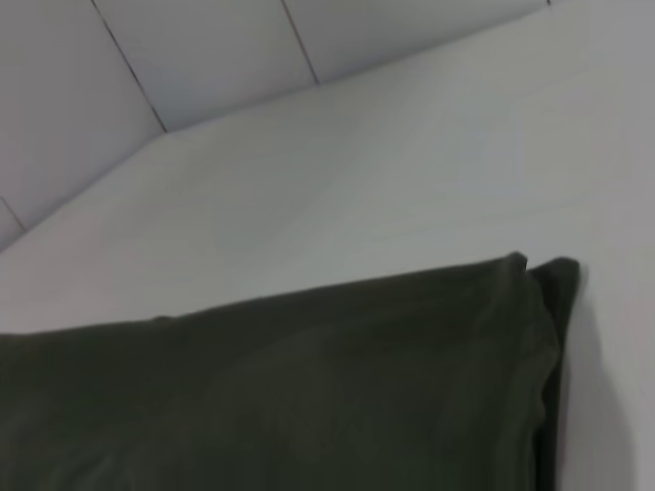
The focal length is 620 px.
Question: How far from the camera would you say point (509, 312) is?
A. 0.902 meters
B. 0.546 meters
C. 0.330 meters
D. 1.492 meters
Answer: C.

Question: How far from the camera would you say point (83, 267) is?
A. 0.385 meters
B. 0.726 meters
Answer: B.

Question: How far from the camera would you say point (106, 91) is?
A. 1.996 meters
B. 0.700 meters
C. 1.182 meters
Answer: C.

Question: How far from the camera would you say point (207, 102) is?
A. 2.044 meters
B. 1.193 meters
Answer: B.

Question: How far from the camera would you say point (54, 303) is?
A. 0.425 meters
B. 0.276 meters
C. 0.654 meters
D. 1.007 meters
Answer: C.

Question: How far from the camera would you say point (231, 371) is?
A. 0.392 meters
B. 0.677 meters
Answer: A.

